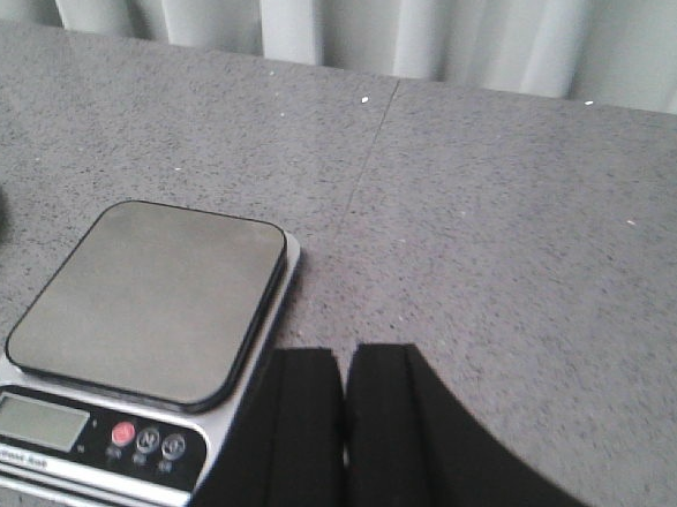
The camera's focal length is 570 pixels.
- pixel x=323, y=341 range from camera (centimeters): 37.4
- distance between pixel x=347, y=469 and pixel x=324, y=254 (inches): 13.6
